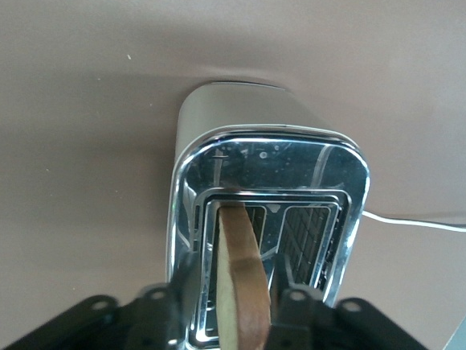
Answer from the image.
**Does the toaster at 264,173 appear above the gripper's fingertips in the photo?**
yes

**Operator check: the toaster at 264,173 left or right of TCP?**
right

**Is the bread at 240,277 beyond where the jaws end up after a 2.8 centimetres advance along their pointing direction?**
no

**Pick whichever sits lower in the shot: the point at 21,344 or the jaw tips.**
the point at 21,344

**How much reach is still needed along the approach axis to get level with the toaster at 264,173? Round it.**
0.06 metres

